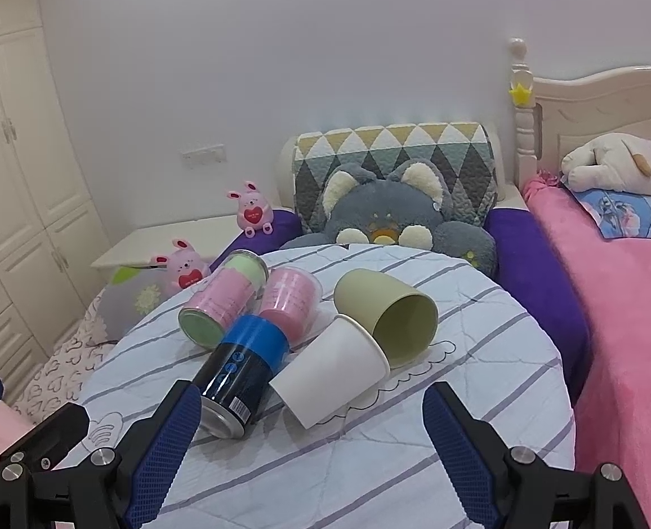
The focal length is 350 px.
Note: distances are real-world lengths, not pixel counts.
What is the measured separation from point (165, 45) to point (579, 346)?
1714 millimetres

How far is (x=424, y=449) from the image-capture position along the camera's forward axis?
0.777ft

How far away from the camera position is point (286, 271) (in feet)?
1.312

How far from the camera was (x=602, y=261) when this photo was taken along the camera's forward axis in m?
0.617

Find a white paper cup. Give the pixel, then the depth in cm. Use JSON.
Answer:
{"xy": [331, 371], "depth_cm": 26.9}

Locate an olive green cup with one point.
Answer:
[388,314]

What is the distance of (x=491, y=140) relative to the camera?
0.981m

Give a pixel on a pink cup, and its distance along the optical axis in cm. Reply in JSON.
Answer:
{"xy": [289, 299], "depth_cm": 37.3}

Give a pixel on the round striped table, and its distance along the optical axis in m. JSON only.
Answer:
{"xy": [374, 497], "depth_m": 0.209}

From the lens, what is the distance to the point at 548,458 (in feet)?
0.652

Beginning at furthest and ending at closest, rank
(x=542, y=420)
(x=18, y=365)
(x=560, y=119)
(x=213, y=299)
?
(x=18, y=365) → (x=560, y=119) → (x=213, y=299) → (x=542, y=420)

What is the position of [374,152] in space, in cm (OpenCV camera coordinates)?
(16.0, -36.2, 107.3)

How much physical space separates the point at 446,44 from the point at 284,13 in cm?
57.4

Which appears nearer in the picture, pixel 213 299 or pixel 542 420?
pixel 542 420

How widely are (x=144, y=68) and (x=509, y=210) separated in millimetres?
1572

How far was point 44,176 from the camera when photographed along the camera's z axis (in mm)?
1432

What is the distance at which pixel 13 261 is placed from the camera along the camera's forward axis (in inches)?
49.55

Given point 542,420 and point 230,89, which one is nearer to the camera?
point 542,420

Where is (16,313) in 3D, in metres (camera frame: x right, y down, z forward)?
(-1.607, 0.210, 1.256)

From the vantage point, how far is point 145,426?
0.260 ft

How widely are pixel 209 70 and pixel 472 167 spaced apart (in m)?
1.062
